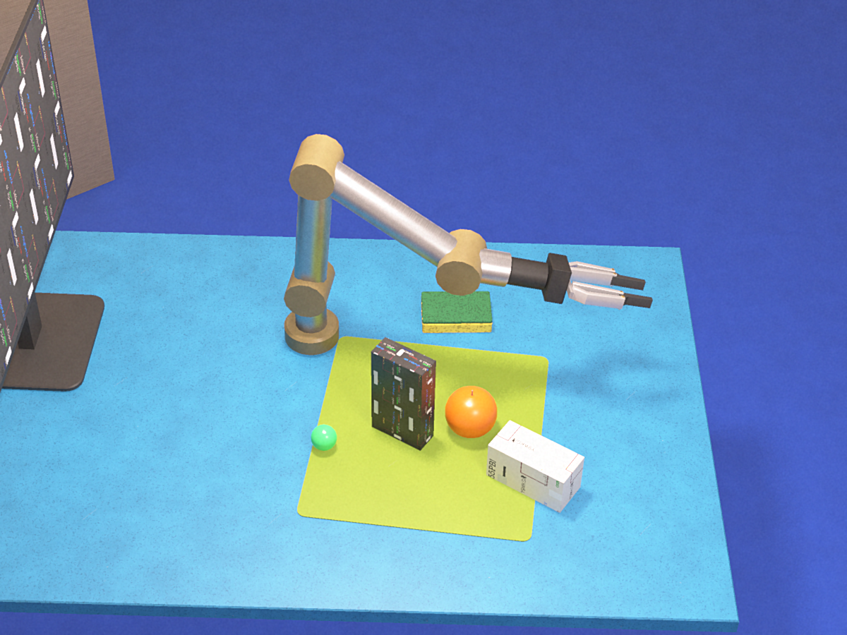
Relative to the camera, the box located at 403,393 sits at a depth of 2.2 m.
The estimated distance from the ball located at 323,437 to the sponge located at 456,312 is 0.4 m.
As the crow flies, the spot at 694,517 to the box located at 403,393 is 0.5 m.
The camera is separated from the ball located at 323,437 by 2.3 m.
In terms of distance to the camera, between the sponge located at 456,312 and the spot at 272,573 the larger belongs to the sponge located at 456,312.
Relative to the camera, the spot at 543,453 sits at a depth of 2.2 m.
